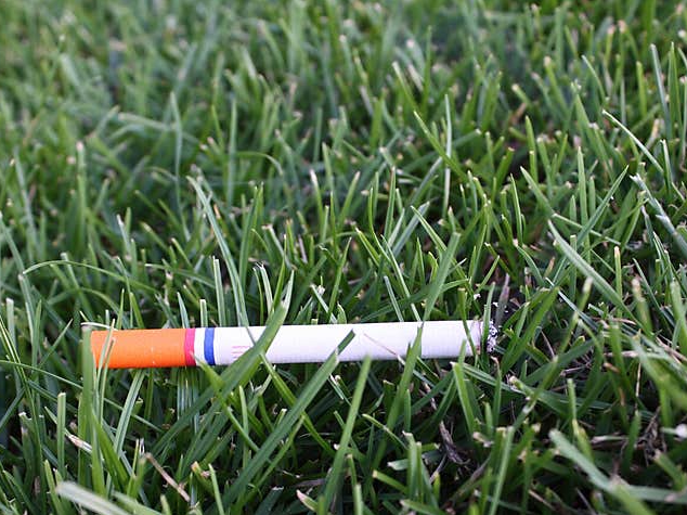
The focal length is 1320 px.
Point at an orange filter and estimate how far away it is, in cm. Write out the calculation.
Pixel: (145, 347)
Edge pixels: (90, 347), (192, 348)
Span in the image = √((192 − 90)² + (348 − 347)²) = 102 px
Physical span ≈ 2.1 cm
Depth = focal length × physical span ÷ span in the image = 1320 × 2.1 ÷ 102 = 27.2 cm
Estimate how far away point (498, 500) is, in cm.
24.9
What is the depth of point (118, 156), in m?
0.348
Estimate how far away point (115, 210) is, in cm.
33.1
